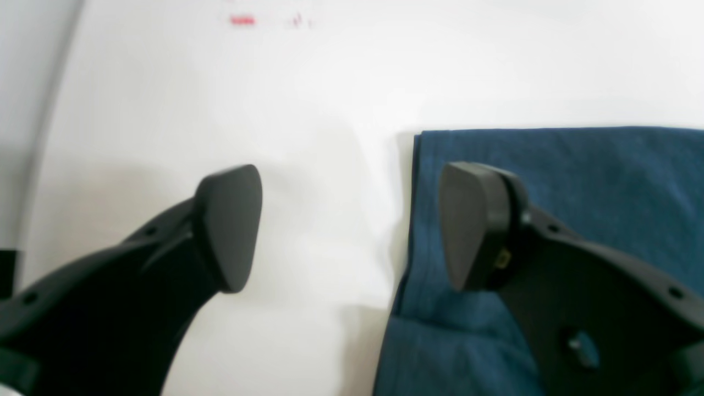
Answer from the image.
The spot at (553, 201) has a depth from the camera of 17.2 centimetres.
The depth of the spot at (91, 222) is 21.3 centimetres.
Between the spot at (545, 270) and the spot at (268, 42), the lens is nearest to the spot at (545, 270).
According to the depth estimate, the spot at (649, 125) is 17.2 centimetres from the camera.
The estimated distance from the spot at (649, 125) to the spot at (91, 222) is 36.9 centimetres.
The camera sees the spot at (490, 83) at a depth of 19.9 centimetres.
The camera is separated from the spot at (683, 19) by 17.7 centimetres.
